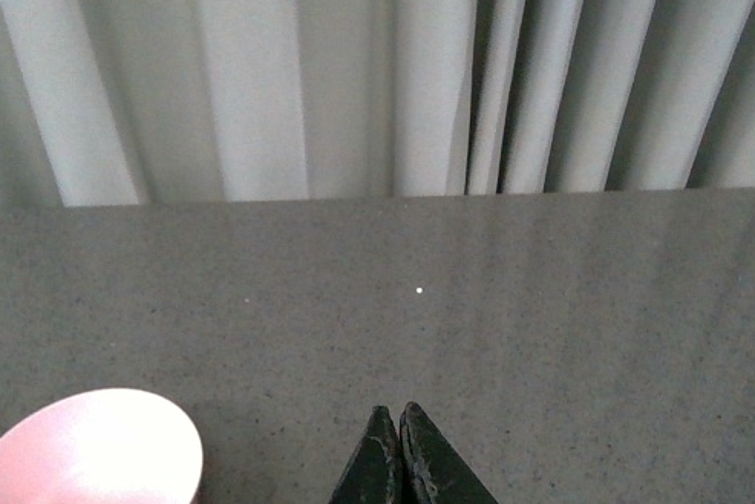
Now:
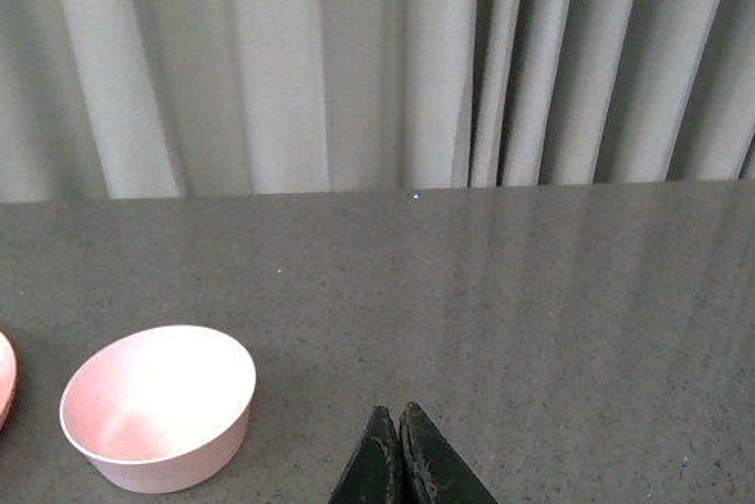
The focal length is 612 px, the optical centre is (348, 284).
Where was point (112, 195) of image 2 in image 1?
[65, 201]
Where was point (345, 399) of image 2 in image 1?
[316, 475]
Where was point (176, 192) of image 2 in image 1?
[137, 199]
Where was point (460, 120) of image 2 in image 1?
[456, 122]
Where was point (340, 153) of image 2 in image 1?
[321, 158]
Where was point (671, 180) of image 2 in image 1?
[692, 187]
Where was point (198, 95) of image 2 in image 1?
[159, 91]
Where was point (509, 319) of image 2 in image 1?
[510, 366]
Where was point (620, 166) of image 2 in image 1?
[634, 173]
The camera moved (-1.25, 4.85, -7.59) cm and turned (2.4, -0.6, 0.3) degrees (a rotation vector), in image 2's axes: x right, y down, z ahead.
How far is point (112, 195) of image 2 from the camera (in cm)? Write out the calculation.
Match in image 1: (65, 201)
Lens distortion: small
With the camera's turn undone = (65, 201) rotated by (-2.4, 0.6, -0.3) degrees = (74, 229)
Parallax in x = 74 − 112 = -38 px
Pixels from centre = 74 − 348 = -274 px
Depth = (focal length × move right − pixels from centre × move ahead) ÷ parallax = (612 × (-1.25) − (-274) × (-7.59)) ÷ (-38) = (-765 − 2079.66) ÷ (-38) = -2844.66 ÷ (-38) = 74.9 cm
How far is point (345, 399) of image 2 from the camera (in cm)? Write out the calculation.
Match in image 1: (316, 475)
Lens distortion: small
With the camera's turn undone = (316, 475) rotated by (-2.4, 0.6, -0.3) degrees = (323, 504)
Parallax in y = 504 − 399 = 105 px
Pixels from centre = 504 − 284 = 220 px
Depth = (focal length × move down − pixels from centre × move ahead) ÷ parallax = (612 × 4.85 − 220 × (-7.59)) ÷ 105 = (2968.2 − (-1669.8)) ÷ 105 = 4638 ÷ 105 = 44.2 cm
